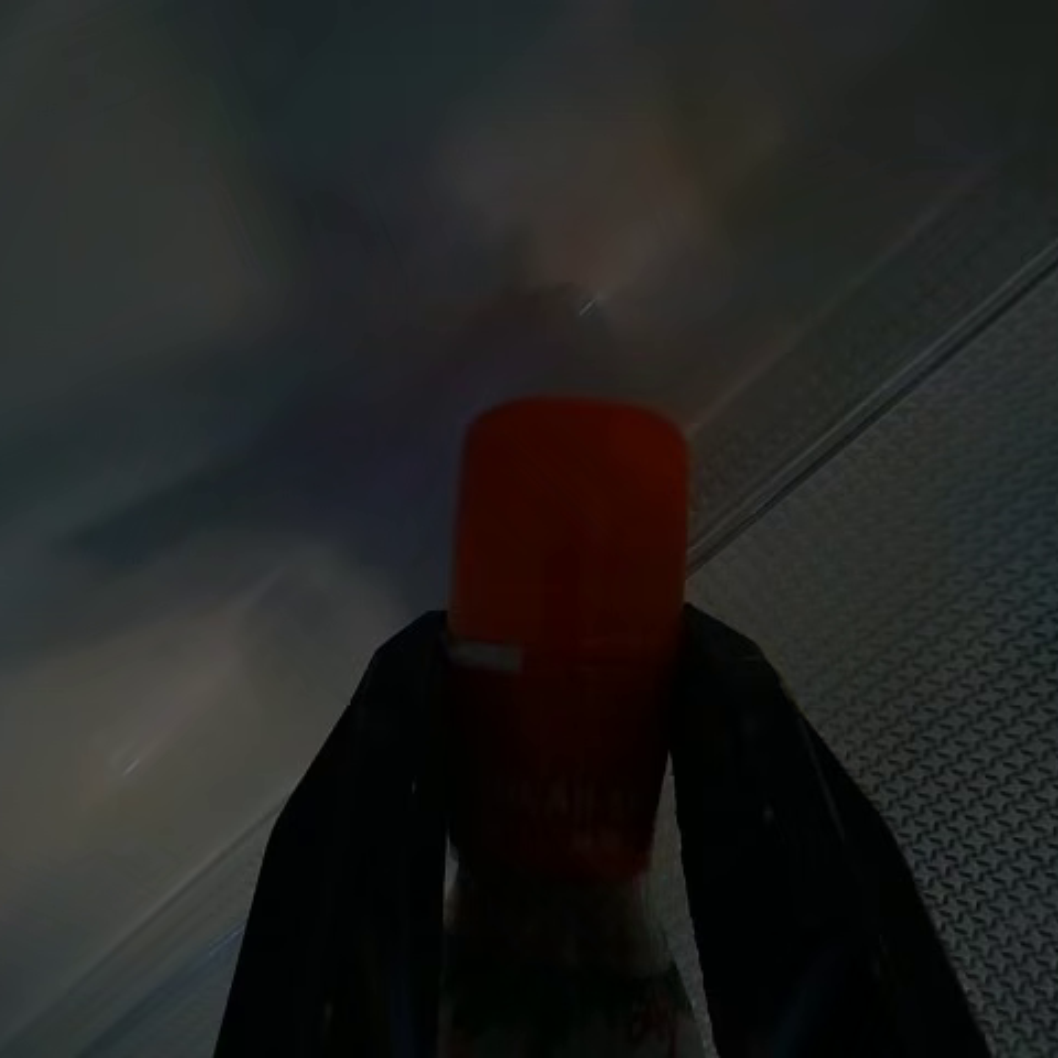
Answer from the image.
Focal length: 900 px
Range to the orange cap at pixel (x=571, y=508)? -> 8.9 cm
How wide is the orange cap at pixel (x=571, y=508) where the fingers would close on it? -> 2.4 cm
